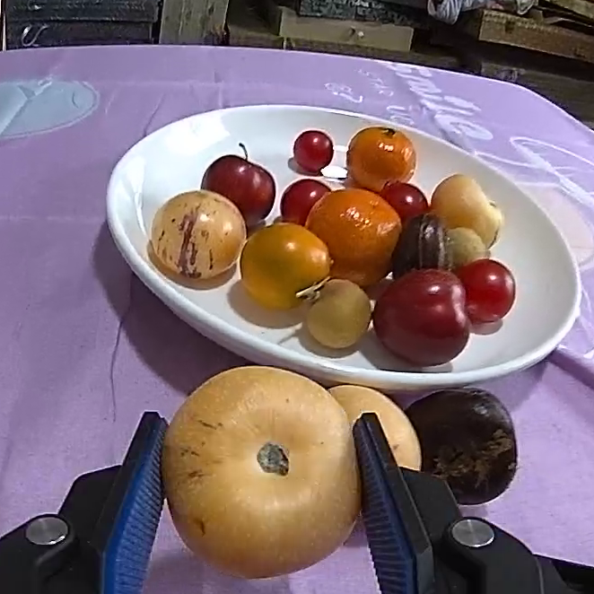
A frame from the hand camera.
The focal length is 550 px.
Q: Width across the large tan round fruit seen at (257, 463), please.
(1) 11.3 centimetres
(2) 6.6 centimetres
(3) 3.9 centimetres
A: 3
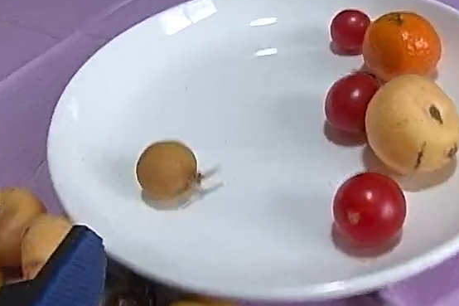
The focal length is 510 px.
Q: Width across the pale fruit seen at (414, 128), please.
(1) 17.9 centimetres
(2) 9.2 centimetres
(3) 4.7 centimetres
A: 3
